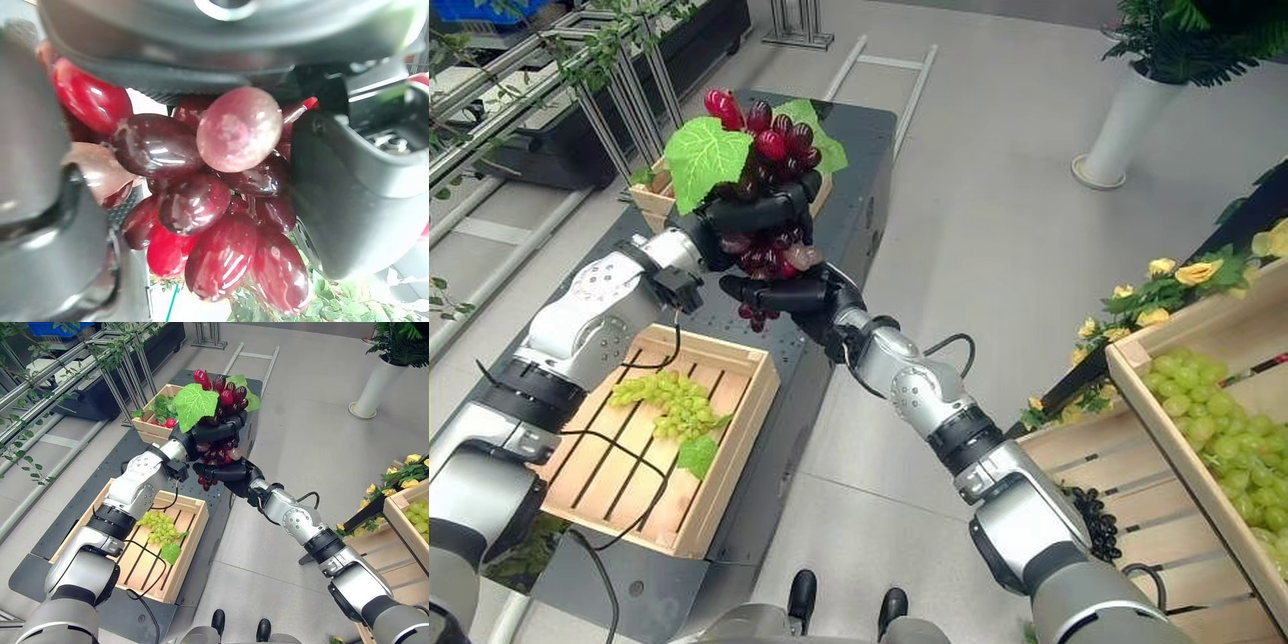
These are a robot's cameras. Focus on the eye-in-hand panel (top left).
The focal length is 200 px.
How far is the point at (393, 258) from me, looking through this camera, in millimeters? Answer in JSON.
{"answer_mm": 61}
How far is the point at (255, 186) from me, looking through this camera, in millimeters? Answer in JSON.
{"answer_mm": 75}
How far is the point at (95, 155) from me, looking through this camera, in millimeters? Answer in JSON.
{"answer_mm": 73}
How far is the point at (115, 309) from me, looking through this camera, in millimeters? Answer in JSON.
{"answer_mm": 89}
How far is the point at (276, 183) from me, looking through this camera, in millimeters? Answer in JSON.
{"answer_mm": 76}
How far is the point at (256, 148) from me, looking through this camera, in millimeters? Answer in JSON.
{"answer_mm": 62}
